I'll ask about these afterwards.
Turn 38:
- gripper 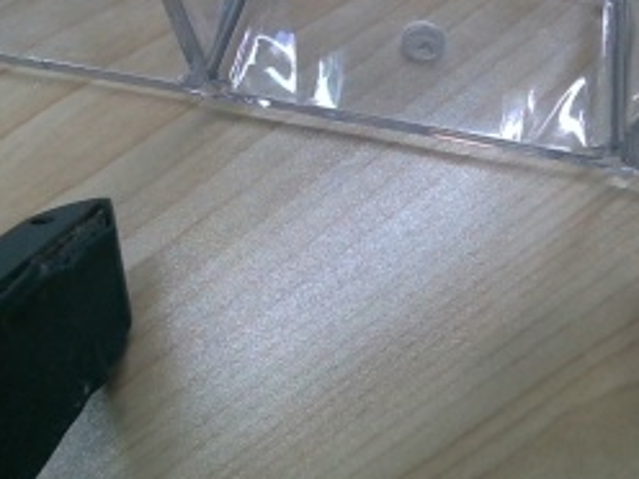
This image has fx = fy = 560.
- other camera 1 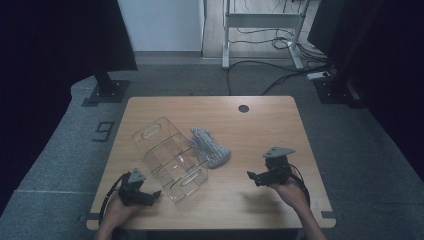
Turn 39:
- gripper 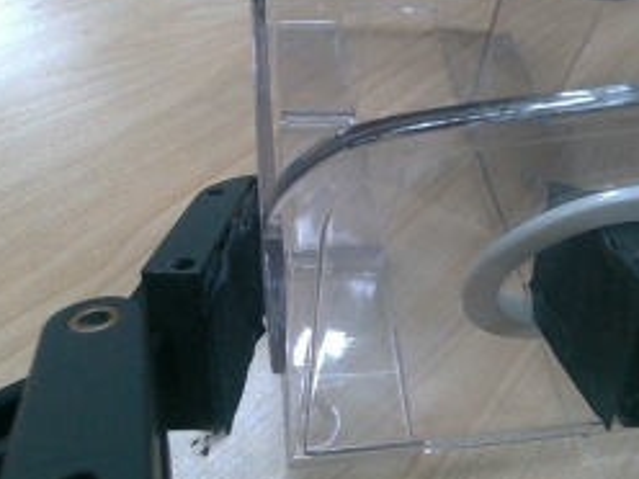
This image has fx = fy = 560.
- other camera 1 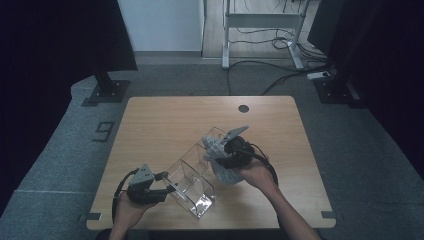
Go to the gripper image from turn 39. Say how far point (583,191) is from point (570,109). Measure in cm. 1.5
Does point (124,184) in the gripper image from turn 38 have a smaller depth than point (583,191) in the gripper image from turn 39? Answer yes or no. no
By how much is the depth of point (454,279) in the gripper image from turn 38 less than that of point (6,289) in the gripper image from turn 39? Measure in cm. 11.2
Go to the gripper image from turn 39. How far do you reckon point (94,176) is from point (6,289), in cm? 5.8
